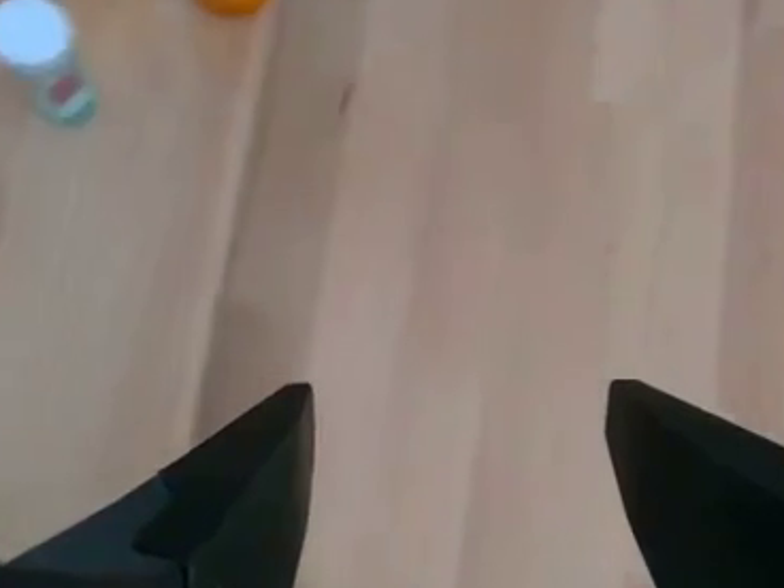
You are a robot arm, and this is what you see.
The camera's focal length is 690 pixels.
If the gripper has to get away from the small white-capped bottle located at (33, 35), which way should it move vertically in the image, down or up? Down
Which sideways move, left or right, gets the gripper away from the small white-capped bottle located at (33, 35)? Right
